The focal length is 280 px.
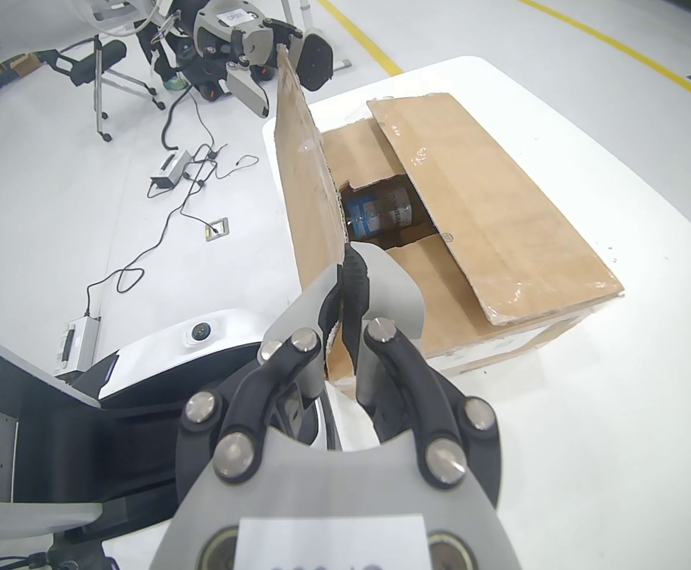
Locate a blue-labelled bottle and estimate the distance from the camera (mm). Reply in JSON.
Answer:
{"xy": [380, 213], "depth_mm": 396}

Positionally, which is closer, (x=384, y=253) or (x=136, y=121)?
(x=384, y=253)

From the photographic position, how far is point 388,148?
1.029 feet

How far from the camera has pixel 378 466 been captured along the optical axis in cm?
5.9

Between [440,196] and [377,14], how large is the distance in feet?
10.117

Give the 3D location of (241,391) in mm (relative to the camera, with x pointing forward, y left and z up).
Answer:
(71, 26, -26)

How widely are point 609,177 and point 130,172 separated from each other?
222.1 centimetres

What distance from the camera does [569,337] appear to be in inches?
13.31

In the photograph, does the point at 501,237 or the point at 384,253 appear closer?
the point at 384,253

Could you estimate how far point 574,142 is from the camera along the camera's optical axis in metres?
0.476

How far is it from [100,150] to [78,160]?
175 mm

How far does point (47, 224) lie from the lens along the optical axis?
156.2 centimetres

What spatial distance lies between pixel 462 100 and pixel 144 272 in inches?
55.88

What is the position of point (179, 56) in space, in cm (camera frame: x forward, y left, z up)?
(160.7, 107.1, 145.6)

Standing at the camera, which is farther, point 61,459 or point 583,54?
point 583,54

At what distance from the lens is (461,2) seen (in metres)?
2.130

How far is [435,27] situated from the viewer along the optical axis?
197.8 centimetres

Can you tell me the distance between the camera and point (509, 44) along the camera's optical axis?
1.709m
